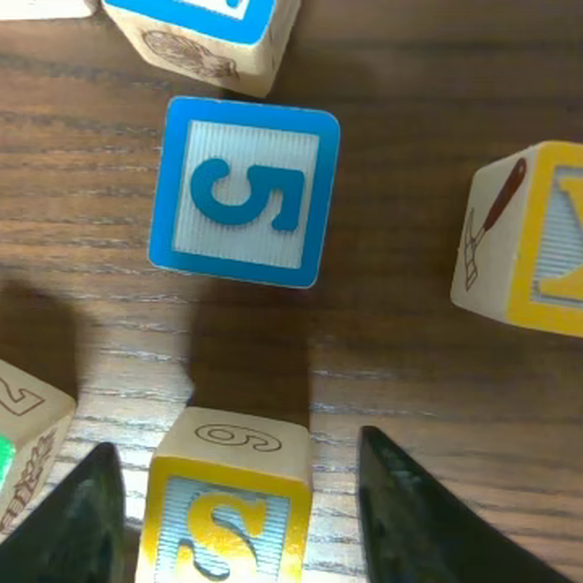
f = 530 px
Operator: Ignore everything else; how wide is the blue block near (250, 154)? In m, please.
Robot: 0.030 meters
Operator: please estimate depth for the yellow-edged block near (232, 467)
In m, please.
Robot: 0.094 meters
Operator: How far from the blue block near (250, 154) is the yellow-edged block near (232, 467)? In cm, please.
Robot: 5.5 centimeters
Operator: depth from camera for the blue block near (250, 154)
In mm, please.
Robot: 90 millimeters
